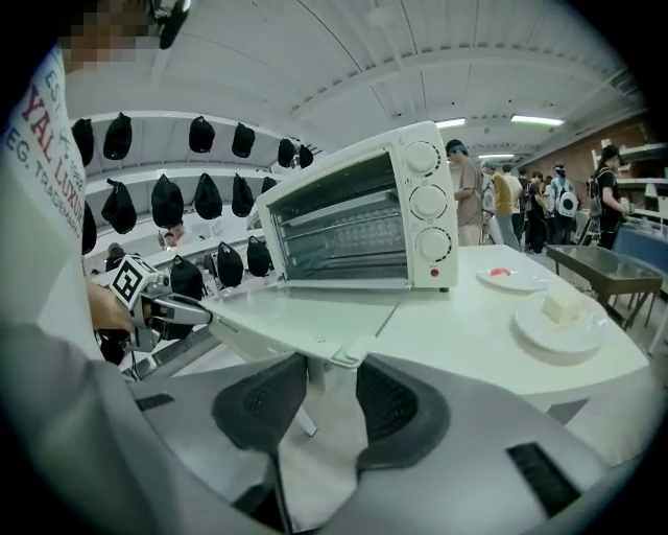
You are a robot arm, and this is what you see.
(1) Which is farther out, point (x=223, y=157) or point (x=354, y=173)?
Solution: point (x=223, y=157)
(2) Which is farther out, point (x=427, y=145) or point (x=330, y=161)?
Solution: point (x=330, y=161)
(3) Which is farther out, point (x=381, y=287) or point (x=225, y=199)?
Solution: point (x=225, y=199)
(4) Estimate how far from the lens point (x=446, y=196) is. Report lengths in mm.
Solution: 177 mm
(5) Checking: how far is point (x=223, y=157) from point (x=446, y=196) (mm)?
Solution: 1800 mm
(6) Estimate the distance that separates point (x=225, y=199) and point (x=381, y=287). Report lengths in mm.
Solution: 1549 mm
